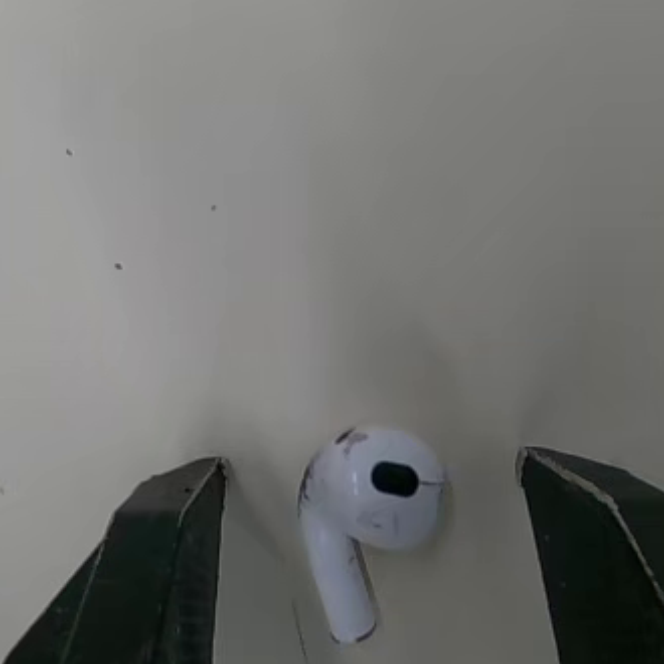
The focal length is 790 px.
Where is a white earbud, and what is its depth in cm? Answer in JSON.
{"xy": [373, 487], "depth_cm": 9.7}
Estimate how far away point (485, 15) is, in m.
0.090
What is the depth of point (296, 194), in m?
0.095
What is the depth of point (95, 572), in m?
0.071
